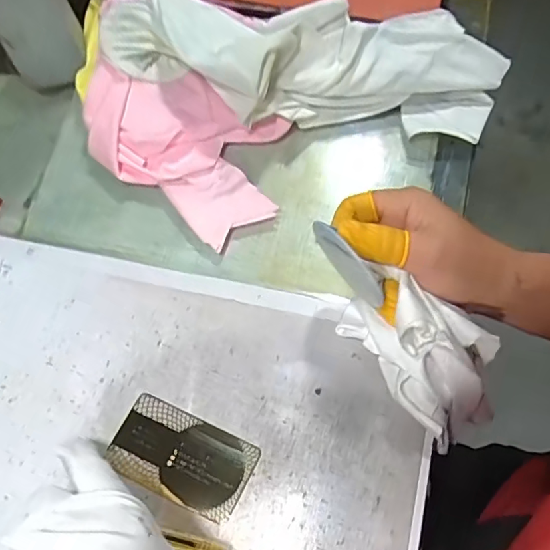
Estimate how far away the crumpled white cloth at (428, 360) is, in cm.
32.2
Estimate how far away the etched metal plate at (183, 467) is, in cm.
31.6
